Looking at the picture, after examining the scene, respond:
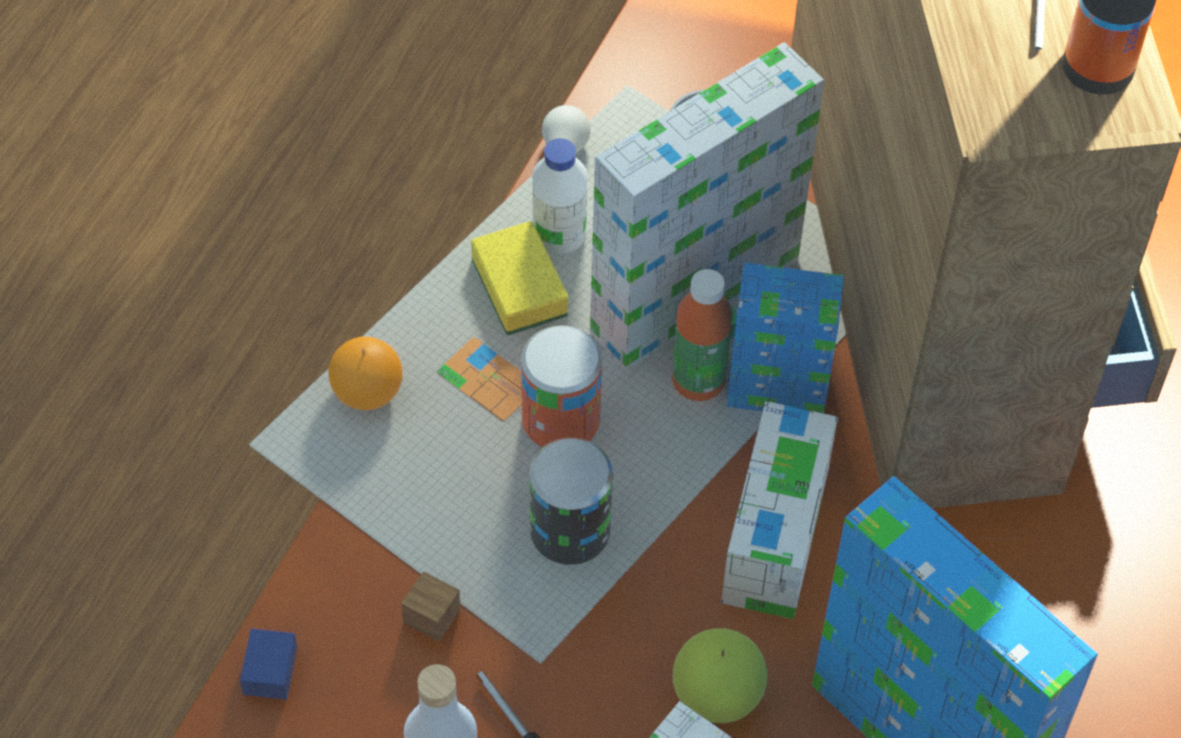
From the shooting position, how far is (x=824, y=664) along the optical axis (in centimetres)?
226.0

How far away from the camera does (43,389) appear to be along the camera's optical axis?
11.092 feet

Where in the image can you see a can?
(561,385)

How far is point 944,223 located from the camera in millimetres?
2052

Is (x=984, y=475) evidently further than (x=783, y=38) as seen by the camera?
No

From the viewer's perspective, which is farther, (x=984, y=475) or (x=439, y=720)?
(x=984, y=475)

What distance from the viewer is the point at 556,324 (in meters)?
2.52

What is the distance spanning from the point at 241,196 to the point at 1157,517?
157.1cm

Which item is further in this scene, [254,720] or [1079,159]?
[254,720]

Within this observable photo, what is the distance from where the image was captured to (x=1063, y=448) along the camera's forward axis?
235.1cm

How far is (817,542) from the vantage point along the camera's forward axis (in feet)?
7.84

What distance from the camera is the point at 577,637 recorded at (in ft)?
7.65

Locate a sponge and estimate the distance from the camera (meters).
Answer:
(519, 278), 2.503 meters

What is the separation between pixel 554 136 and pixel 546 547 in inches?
18.17

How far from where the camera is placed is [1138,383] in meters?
2.31

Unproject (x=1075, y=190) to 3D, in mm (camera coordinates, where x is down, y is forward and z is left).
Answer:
(-139, 2012, -376)

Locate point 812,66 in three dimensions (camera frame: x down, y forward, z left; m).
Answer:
(-0.296, 2.543, -0.218)

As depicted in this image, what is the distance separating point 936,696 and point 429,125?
1.70 m

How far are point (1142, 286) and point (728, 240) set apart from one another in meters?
0.39
